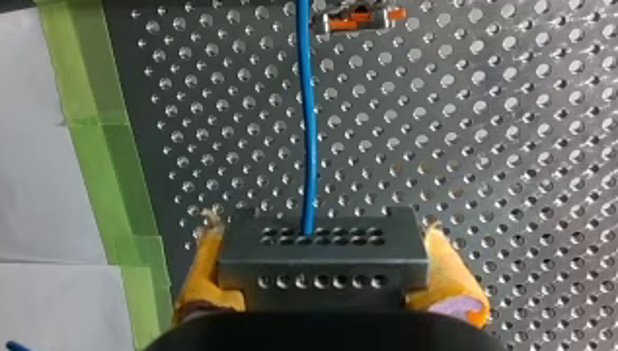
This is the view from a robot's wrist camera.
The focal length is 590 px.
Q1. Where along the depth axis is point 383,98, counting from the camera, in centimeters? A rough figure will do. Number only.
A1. 40

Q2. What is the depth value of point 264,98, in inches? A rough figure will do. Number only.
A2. 16

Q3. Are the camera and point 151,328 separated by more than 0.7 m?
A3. no

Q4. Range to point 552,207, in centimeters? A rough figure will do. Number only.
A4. 41

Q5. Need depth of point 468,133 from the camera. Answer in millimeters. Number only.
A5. 403

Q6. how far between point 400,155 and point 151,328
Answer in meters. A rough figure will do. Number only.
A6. 0.26

